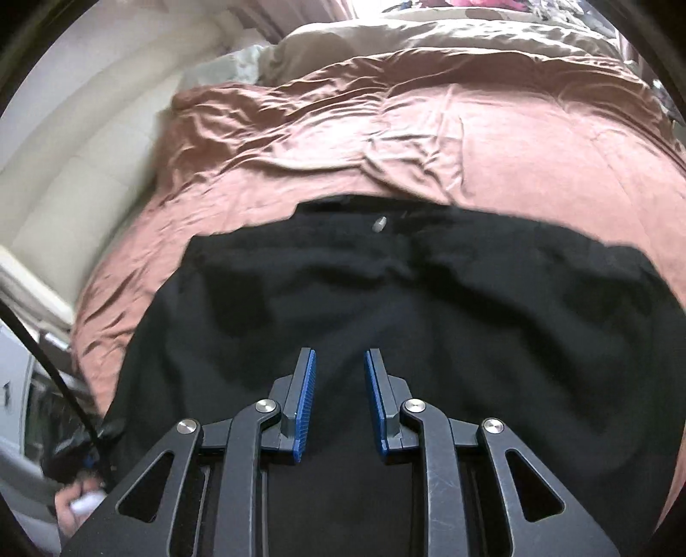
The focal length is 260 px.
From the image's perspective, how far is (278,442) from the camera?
0.071 m

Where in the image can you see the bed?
(514,142)

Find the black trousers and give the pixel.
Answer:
(386,300)

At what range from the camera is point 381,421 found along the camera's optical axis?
0.077m

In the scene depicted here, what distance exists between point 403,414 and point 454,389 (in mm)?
110

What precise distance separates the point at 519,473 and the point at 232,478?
0.081 meters

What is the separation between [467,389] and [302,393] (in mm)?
129

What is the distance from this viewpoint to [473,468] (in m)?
0.061

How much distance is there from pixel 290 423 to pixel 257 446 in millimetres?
14

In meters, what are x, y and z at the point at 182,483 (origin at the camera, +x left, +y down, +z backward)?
(0.040, 0.049, -0.046)

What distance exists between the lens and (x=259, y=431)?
72mm

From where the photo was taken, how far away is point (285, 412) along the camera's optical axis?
0.080m

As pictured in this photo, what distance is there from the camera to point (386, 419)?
7.6cm

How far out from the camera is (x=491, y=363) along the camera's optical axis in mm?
164

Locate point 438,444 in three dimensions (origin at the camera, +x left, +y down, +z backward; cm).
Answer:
(-2.8, 4.4, -6.3)

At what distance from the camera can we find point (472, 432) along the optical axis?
0.234 ft
